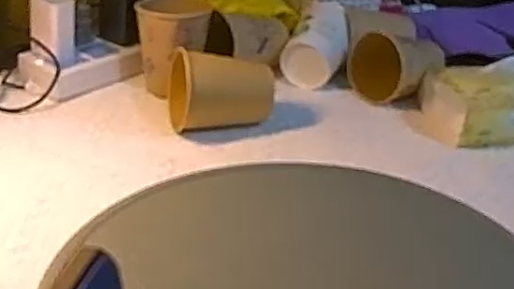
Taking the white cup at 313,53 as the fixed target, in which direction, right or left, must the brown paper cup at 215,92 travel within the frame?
right
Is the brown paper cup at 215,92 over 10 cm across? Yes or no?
no
